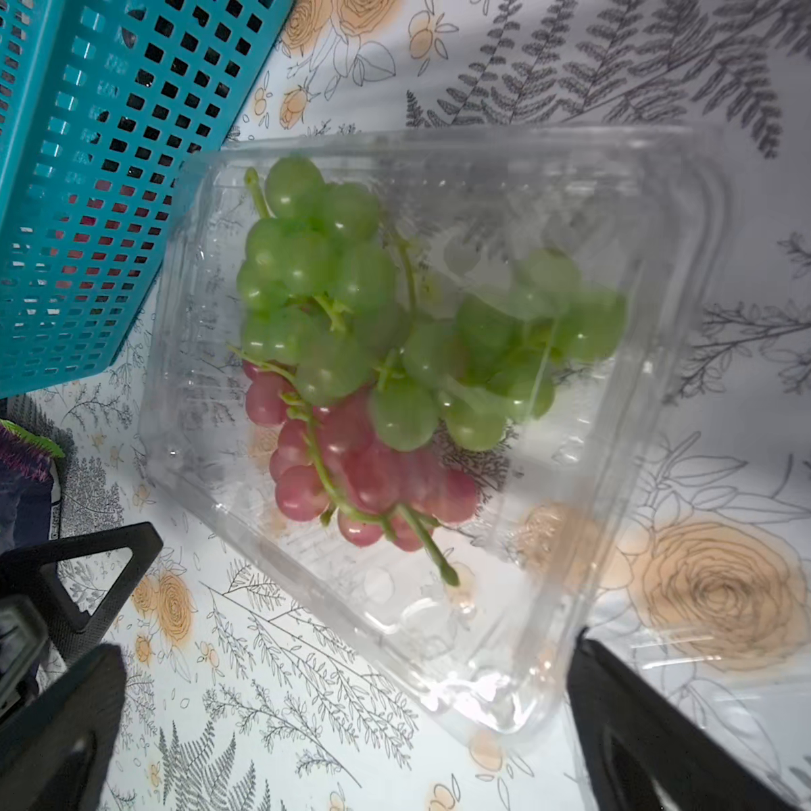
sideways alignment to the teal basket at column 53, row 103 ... left 12 centimeters
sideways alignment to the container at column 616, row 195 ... right 9 centimeters
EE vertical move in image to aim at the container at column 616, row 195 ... up
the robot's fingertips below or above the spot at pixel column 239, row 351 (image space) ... below
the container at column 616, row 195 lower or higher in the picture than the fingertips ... higher
